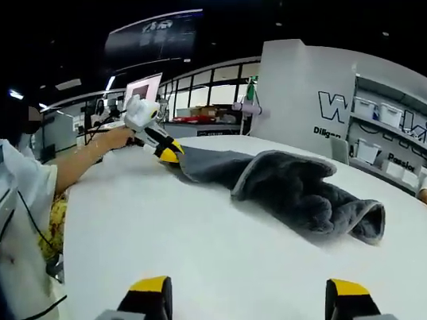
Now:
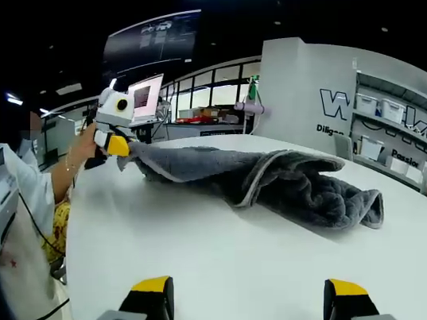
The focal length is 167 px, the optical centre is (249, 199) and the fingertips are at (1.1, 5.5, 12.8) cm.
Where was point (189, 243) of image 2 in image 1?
[185, 242]
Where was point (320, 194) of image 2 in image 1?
[307, 195]
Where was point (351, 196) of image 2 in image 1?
[344, 203]
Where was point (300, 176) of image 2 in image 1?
[295, 179]
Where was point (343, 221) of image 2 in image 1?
[325, 226]
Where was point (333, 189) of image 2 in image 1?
[328, 195]
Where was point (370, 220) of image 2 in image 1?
[365, 234]
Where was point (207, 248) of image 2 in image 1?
[202, 248]
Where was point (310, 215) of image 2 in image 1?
[301, 219]
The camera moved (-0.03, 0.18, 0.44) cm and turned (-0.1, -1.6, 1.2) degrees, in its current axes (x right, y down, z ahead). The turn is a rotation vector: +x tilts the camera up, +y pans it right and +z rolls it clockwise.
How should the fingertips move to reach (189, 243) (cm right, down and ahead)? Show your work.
Match in image 1: (185, 242)
Lens distortion: small
Corrected for the turn = (185, 242) rotated by (0.1, 1.6, -1.2) degrees = (191, 243)
Disparity in x = 191 - 189 = 2 px, too small to triangulate
Depth ≈ 18.2 cm
Right of the camera ≈ -7.0 cm
Down from the camera ≈ 5.1 cm
Offset = (right, down, depth) - fingertips = (-7.0, 5.1, 18.2) - (1.1, 5.5, 12.8) = (-8.1, -0.4, 5.4) cm
Between the fingers? no
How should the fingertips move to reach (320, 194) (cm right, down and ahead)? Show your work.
Match in image 1: (307, 195)
Lens distortion: small
Corrected for the turn = (307, 195) rotated by (0.1, 1.6, -1.2) degrees = (312, 193)
Disparity in x = 312 - 320 = -8 px, too small to triangulate
Depth ≈ 23.1 cm
Right of the camera ≈ 10.4 cm
Down from the camera ≈ -0.9 cm
Offset = (right, down, depth) - fingertips = (10.4, -0.9, 23.1) - (1.1, 5.5, 12.8) = (9.3, -6.4, 10.3) cm
Between the fingers? no
